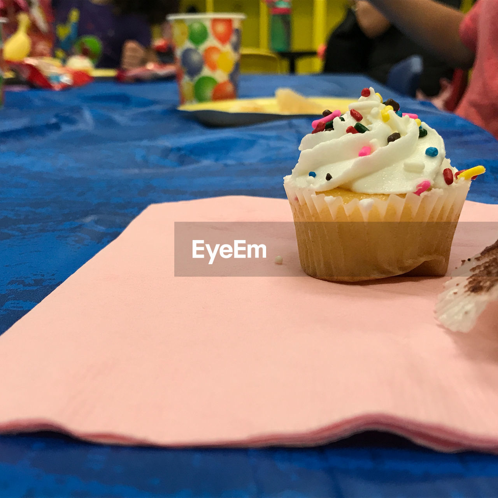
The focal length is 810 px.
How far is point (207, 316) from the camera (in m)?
0.193
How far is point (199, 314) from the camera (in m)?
0.194
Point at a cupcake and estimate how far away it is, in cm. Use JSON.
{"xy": [375, 194], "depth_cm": 21.3}
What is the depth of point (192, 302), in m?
0.199
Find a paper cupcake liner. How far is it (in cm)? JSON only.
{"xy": [376, 232], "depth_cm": 21.3}
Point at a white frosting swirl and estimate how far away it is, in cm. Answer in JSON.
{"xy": [375, 165], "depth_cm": 21.4}
